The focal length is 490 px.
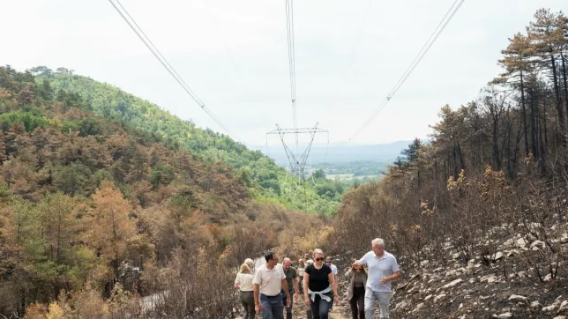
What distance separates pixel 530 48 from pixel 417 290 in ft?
139

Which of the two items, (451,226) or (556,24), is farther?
(556,24)

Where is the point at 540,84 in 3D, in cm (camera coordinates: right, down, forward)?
(2782, -831, 5628)

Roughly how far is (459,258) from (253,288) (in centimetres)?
888

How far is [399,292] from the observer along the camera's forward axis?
1682 centimetres

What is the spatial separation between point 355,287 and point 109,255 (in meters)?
52.7

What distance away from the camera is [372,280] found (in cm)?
1048

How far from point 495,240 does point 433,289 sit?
3.22m

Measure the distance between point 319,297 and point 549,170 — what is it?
1734 cm

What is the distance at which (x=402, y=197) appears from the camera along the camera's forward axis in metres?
45.1

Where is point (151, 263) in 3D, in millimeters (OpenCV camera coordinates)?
(-17175, 13465, 62239)

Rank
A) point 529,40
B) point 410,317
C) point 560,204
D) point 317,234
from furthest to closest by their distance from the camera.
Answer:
point 317,234, point 529,40, point 560,204, point 410,317

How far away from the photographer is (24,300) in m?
48.2

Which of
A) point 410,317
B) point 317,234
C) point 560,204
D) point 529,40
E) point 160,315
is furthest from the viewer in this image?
point 317,234

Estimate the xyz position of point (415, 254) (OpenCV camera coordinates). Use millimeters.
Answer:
(5322, 3864, 20793)

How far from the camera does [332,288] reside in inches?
428

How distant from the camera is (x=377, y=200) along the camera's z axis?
59.9m

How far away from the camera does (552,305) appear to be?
361 inches

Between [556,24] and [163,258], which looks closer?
[556,24]

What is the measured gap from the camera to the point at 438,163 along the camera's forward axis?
244 ft

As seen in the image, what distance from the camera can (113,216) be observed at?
2444 inches

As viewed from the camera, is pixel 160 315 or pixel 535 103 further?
pixel 535 103

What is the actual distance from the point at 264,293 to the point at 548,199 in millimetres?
9641
